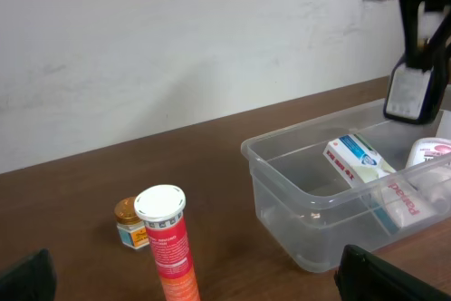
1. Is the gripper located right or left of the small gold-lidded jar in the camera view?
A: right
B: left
A
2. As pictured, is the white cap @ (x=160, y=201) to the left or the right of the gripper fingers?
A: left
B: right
A
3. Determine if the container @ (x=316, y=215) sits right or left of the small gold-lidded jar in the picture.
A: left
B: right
B
